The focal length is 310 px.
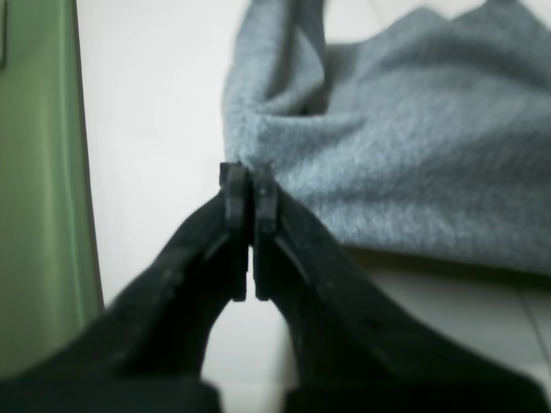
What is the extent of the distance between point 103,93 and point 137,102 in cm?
4.6

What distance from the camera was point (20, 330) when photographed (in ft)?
0.881

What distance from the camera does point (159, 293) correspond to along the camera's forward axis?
6.4cm

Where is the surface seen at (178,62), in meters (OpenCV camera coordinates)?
(-0.097, -0.145, 0.307)

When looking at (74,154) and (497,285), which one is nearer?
(497,285)

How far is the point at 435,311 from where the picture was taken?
0.681 feet

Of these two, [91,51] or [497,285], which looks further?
[91,51]

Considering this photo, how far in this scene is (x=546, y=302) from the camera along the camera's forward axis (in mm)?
203

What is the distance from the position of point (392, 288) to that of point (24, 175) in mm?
365

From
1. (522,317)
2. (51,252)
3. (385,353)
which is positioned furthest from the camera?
(51,252)

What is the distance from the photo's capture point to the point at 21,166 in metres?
0.312

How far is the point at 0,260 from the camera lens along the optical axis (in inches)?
11.46

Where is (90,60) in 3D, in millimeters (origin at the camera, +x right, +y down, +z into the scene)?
(-207, -163, 334)

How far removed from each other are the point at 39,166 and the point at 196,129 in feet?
0.579

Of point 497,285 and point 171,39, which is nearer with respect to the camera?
point 497,285

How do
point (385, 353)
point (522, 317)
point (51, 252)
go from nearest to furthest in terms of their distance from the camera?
point (385, 353)
point (522, 317)
point (51, 252)

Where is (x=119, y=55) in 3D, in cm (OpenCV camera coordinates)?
(-16.8, -16.3, 32.6)

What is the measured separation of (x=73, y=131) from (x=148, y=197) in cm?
12.5

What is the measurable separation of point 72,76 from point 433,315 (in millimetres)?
412

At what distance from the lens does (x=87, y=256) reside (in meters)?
0.274

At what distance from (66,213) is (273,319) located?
223 mm

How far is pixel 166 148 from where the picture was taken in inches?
11.27

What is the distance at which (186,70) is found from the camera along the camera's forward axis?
0.994ft
